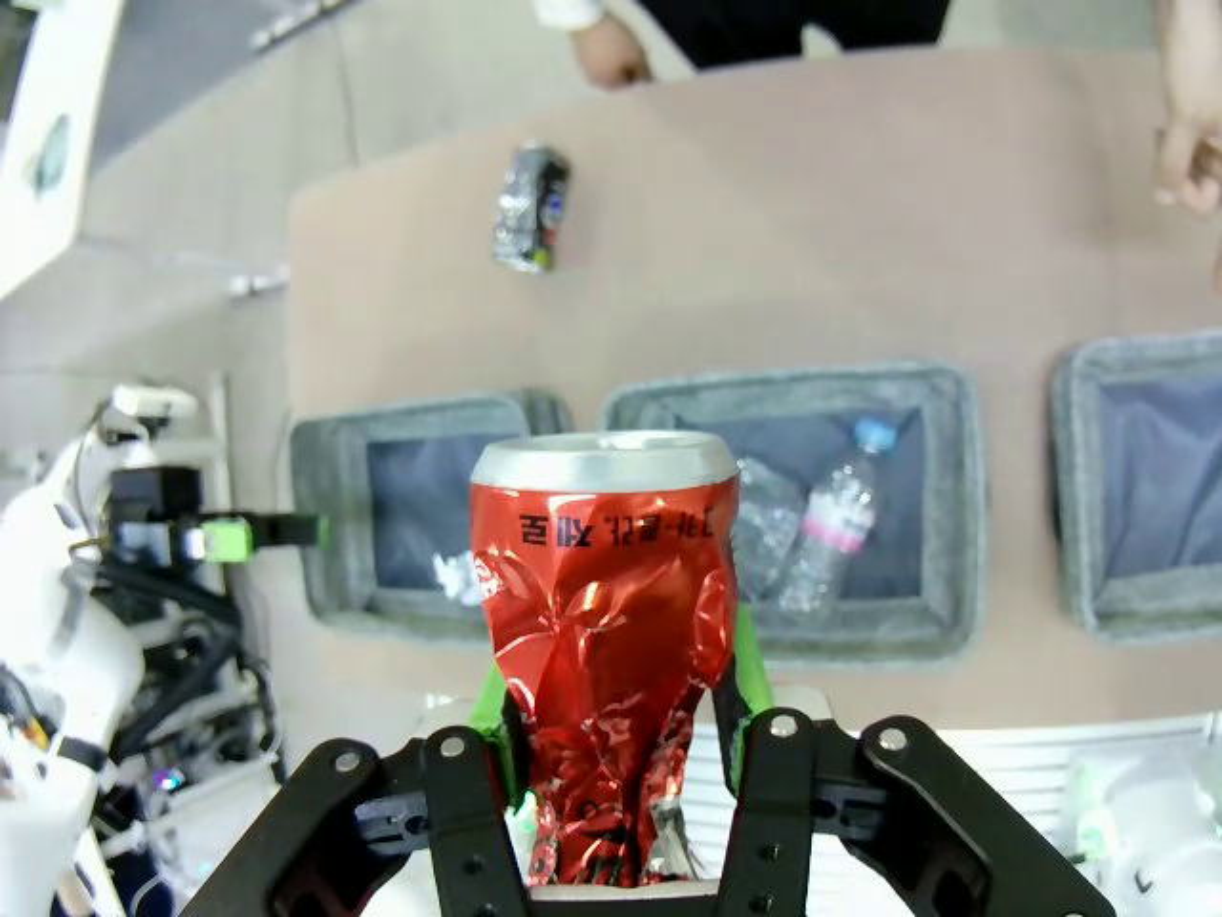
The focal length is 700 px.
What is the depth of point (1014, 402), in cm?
49.5
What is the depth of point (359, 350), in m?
0.733
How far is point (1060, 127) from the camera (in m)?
0.452
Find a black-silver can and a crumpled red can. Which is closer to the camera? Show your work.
Black-silver can: pixel (531, 203), depth ≈ 59.1 cm
Crumpled red can: pixel (608, 633), depth ≈ 11.3 cm
Depths: 11.3 < 59.1
Closer to the camera: crumpled red can
